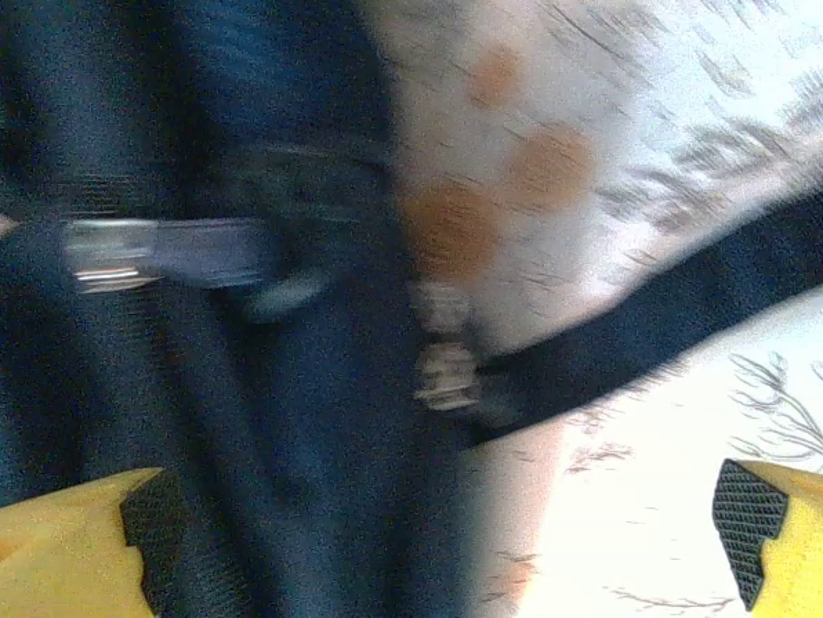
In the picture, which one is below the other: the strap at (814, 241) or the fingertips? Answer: The fingertips.
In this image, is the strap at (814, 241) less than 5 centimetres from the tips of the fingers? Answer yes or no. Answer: No.
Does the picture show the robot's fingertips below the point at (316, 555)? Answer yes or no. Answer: No.
